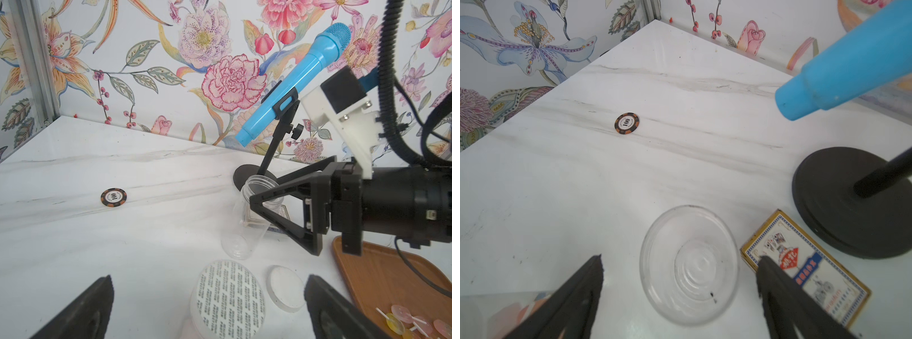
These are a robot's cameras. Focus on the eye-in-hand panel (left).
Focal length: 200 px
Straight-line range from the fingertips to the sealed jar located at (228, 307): 60 mm.
